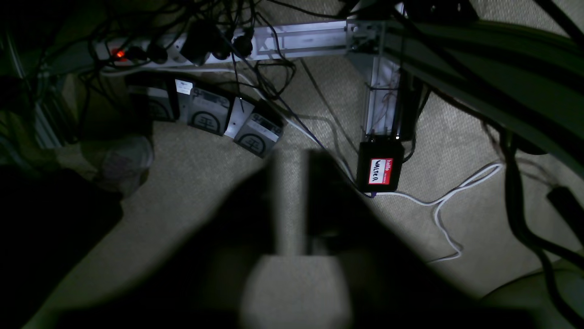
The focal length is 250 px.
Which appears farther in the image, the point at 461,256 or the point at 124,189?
the point at 461,256

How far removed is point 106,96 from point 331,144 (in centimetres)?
56.0

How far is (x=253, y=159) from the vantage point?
0.678m

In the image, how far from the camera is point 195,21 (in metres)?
0.431

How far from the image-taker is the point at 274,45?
0.473m

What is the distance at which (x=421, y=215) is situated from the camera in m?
0.830

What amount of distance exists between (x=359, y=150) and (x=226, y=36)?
1.210ft

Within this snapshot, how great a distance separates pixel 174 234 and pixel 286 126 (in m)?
0.588

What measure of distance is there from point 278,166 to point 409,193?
0.425 metres

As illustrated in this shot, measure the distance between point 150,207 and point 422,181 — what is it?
2.851ft

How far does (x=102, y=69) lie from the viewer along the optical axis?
49.0 cm

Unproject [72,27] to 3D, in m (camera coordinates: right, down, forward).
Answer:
(-0.451, -0.281, 0.489)

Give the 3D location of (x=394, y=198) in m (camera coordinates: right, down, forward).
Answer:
(0.314, 0.102, 0.799)

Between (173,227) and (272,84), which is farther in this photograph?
(173,227)

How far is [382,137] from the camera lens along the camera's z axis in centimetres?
56.9

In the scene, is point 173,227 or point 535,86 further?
point 173,227

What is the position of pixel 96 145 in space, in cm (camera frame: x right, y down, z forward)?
(-53.3, -5.9, 65.3)

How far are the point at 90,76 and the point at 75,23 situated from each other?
10.9 cm

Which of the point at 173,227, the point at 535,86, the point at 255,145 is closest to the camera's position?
the point at 535,86

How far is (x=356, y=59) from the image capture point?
0.487 meters

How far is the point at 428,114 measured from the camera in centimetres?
63.5

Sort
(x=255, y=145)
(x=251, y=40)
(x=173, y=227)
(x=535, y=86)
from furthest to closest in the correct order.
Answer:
(x=173, y=227)
(x=255, y=145)
(x=251, y=40)
(x=535, y=86)

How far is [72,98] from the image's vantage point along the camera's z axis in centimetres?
59.1
